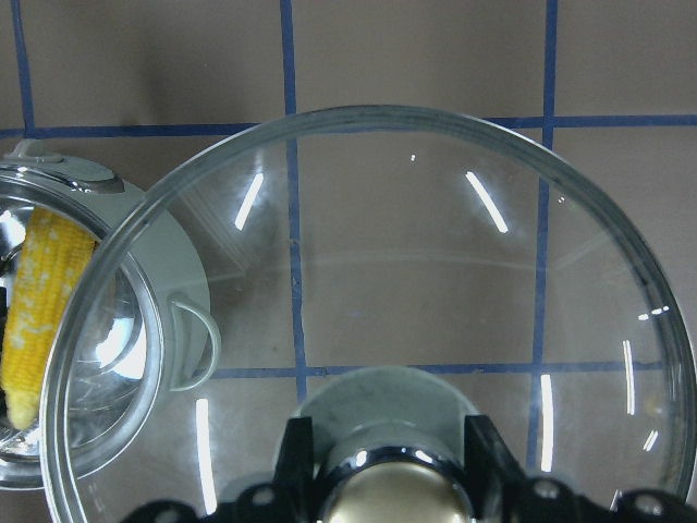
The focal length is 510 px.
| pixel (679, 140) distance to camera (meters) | 0.467 |
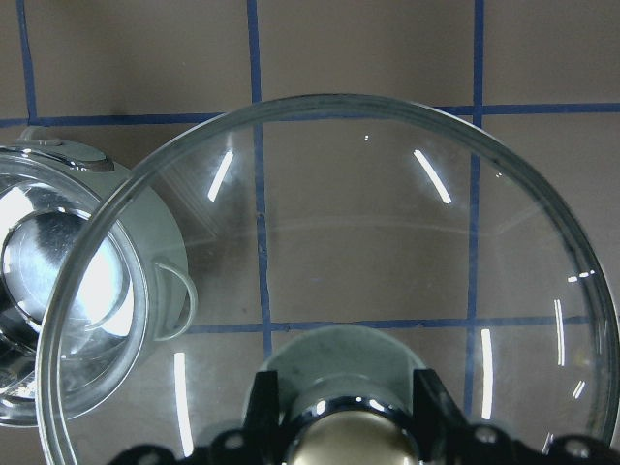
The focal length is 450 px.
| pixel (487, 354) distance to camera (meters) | 0.526 |
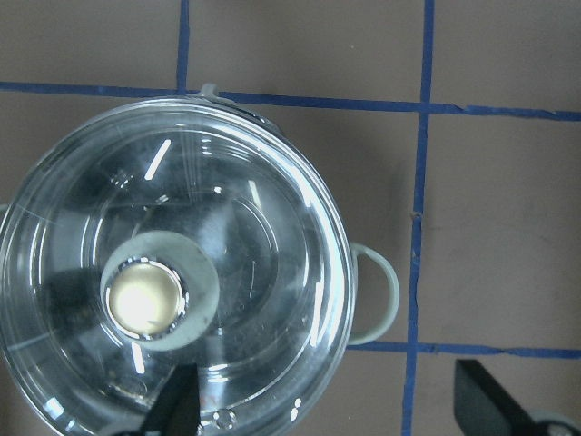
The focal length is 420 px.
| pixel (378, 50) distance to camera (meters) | 0.415 |
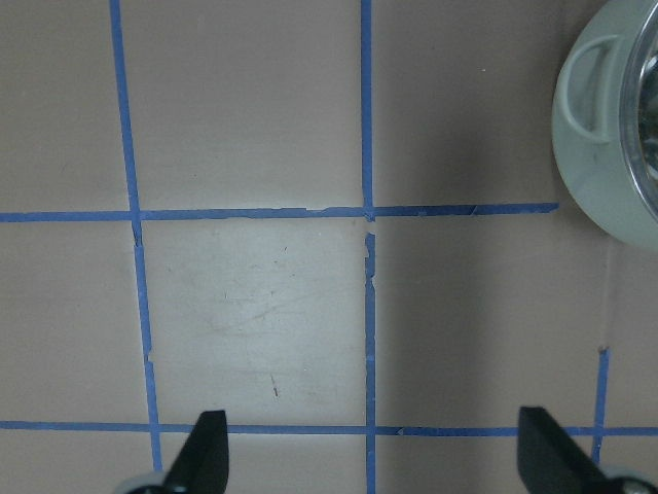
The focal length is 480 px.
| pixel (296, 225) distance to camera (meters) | 0.479 |
